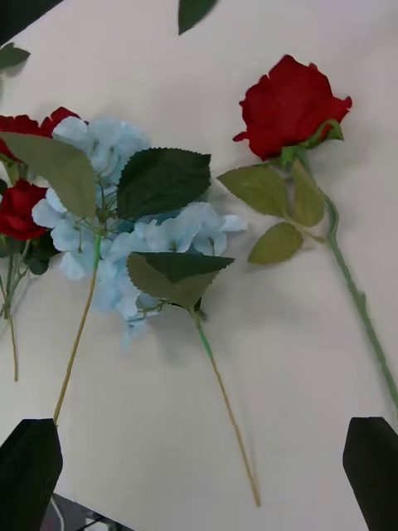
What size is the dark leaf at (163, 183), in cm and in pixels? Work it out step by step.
Real span ≈ 9.2 cm
Opposite edges: (118, 185), (209, 181)
Apparent span = √((209 - 118)² + (185 - 181)²) = 91 px
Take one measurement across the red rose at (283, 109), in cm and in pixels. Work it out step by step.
Real span ≈ 5.9 cm
Opposite edges: (259, 83), (308, 136)
Apparent span = √((308 - 259)² + (136 - 83)²) = 72 px
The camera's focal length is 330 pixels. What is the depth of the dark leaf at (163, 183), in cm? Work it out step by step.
Distance from the camera = focal length · real span / apparent span = 330 · 9.2 / 91 = 33.4 cm
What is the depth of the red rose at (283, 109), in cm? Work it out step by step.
Distance from the camera = focal length · real span / apparent span = 330 · 5.9 / 72 = 27.0 cm
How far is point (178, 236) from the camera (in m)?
0.286
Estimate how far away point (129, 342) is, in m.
0.382
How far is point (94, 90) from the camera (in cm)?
45.0
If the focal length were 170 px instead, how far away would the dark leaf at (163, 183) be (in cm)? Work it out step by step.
Distance from the camera = focal length · real span / apparent span = 170 · 9.2 / 91 = 17.2 cm
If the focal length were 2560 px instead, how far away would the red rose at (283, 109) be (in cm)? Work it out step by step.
Distance from the camera = focal length · real span / apparent span = 2560 · 5.9 / 72 = 209.8 cm
